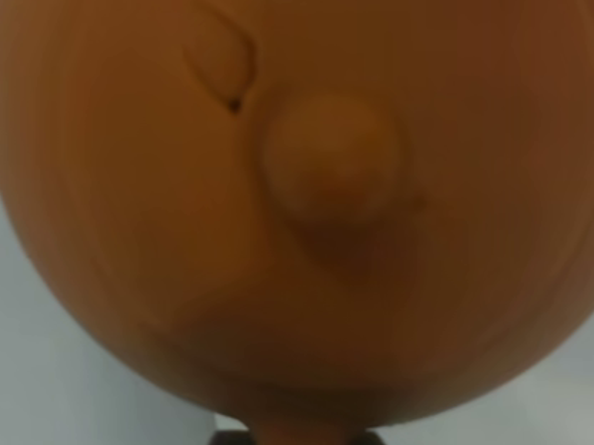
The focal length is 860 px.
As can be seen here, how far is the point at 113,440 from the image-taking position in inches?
11.47

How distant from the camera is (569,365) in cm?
22.9

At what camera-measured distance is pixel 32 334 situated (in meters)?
0.27

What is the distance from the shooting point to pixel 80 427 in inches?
11.25

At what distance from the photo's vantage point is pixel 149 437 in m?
0.29

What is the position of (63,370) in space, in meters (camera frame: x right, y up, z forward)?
(-0.075, -0.047, 0.277)

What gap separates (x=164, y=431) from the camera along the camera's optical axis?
0.29m

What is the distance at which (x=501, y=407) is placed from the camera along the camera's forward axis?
24.3cm

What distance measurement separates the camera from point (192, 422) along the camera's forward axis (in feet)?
0.97

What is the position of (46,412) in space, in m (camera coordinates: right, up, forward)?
(-0.081, -0.062, 0.280)

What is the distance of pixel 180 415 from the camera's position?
11.60 inches

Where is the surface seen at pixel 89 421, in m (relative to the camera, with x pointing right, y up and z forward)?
(-0.069, -0.066, 0.286)
